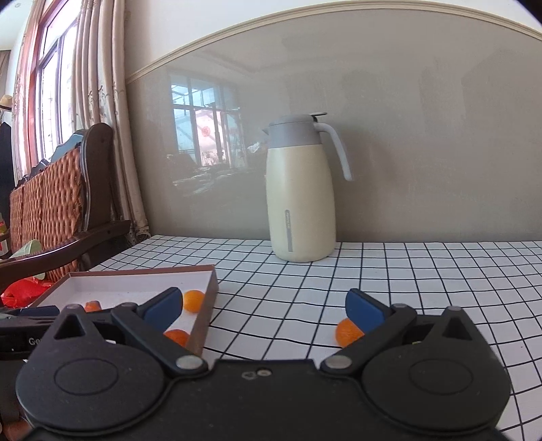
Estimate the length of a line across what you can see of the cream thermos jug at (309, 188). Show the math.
Real size ≈ 26.8 cm
Edges: (305, 114), (313, 260)
Apparent size = √((313 − 305)² + (260 − 114)²) = 146 px
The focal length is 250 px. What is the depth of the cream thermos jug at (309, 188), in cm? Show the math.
Distance = focal length × real size ÷ apparent size = 250 × 26.8 ÷ 146 = 45.9 cm
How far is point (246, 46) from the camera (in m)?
0.51
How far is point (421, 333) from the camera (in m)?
0.07
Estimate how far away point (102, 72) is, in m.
0.61
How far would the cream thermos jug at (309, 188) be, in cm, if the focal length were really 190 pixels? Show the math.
Distance = focal length × real size ÷ apparent size = 190 × 26.8 ÷ 146 = 34.9 cm
